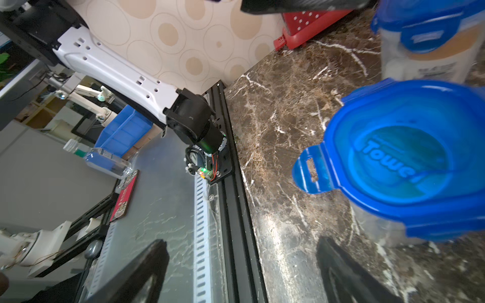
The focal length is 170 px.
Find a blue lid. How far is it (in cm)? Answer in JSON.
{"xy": [401, 148], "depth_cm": 10.0}
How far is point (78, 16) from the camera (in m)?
0.293
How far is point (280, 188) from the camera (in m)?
0.294
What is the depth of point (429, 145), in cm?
9.4
